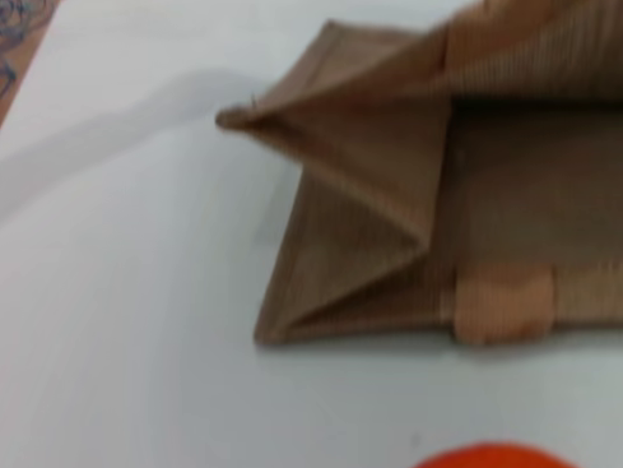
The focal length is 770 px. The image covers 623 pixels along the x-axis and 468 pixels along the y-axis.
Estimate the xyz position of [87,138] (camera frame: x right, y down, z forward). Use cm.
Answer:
(-14.2, -6.1, 50.5)

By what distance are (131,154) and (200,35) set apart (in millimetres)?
169

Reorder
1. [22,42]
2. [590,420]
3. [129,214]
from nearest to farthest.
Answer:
[590,420] < [129,214] < [22,42]

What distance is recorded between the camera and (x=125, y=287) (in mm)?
387

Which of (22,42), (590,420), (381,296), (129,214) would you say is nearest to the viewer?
(590,420)

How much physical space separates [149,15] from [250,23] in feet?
0.319

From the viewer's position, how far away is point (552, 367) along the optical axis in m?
0.306

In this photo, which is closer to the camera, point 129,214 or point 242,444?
point 242,444

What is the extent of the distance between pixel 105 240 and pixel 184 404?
12.9cm

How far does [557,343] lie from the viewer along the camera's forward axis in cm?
31.4

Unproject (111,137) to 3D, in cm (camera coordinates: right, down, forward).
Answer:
(-12.7, -6.1, 50.1)

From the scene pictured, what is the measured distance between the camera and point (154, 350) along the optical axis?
351 mm

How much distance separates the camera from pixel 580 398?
0.292 metres

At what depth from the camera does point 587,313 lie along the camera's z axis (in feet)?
1.017

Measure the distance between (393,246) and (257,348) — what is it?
7.5 centimetres

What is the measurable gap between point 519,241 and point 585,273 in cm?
3.4

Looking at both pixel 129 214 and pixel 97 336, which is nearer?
pixel 97 336

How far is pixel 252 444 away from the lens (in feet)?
0.994

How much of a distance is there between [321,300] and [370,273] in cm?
2.5

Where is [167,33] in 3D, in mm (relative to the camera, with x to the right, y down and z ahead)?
(-113, -158, 622)

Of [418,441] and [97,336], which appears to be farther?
[97,336]

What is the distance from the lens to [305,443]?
0.980ft

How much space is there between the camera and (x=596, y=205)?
0.353m
